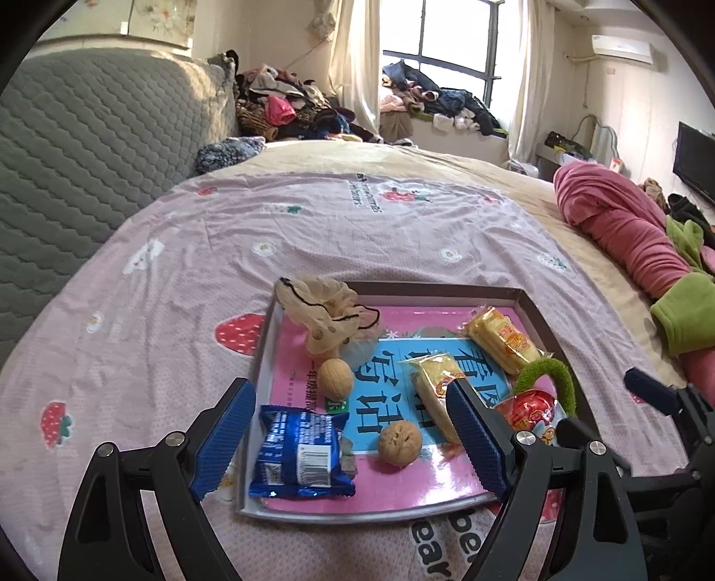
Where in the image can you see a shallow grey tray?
(447, 291)

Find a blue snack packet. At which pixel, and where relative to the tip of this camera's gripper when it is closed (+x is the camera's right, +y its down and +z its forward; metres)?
(299, 455), offset (-0.035, 0.063, 0.030)

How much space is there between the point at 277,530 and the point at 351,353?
0.529 ft

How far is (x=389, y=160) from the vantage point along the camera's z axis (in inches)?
37.63

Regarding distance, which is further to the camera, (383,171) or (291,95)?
(291,95)

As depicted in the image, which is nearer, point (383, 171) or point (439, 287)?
point (439, 287)

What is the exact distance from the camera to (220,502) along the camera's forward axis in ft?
0.474

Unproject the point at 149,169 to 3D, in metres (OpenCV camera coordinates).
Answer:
(-0.602, -0.404, 0.572)

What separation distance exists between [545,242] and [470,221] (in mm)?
194

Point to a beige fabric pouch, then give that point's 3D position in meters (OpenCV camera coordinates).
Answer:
[322,308], at (-0.024, 0.001, 0.213)

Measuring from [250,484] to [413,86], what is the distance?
296.6 centimetres

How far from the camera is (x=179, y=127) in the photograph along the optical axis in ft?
2.216

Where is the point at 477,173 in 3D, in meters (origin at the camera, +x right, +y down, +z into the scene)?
(0.526, -0.563, 0.987)

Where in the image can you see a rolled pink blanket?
(626, 233)

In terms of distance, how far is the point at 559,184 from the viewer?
0.671 metres

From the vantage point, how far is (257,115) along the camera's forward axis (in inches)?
46.85

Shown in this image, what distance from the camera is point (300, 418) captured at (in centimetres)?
18.5

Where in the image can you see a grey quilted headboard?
(90,148)

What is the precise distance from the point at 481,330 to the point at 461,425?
19.4 centimetres

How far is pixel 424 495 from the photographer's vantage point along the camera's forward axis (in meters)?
0.162

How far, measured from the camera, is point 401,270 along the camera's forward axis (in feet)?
1.111

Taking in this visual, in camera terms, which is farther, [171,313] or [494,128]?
[494,128]
